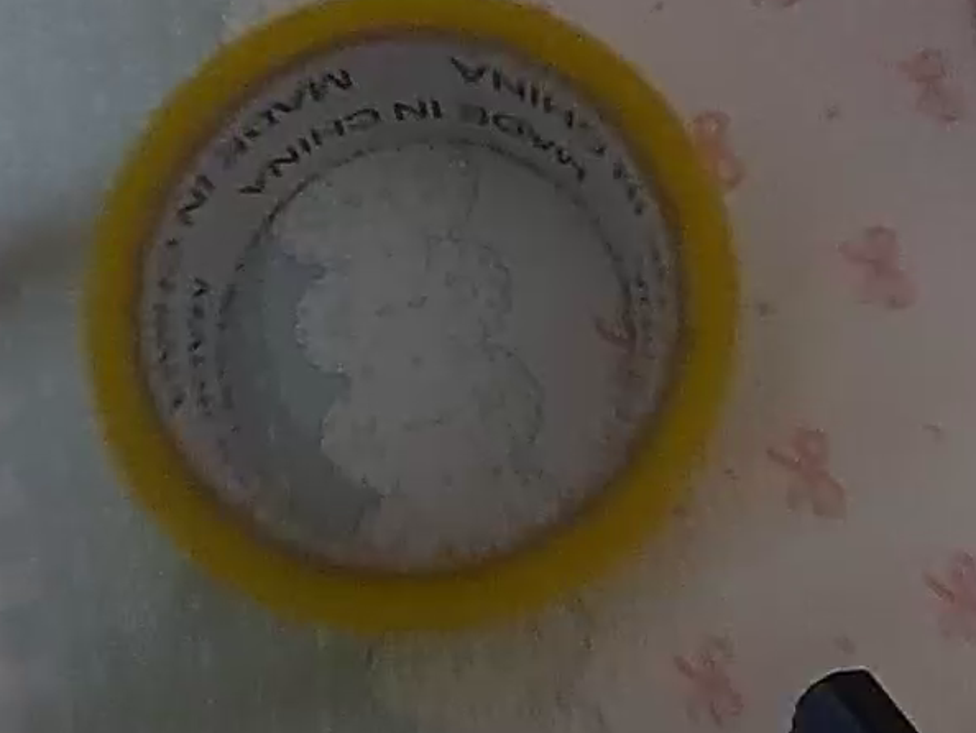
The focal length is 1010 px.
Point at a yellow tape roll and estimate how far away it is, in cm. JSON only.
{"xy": [352, 76], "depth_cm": 14.9}
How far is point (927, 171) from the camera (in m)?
0.155
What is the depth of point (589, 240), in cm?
16.4
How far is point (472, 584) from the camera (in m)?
0.139
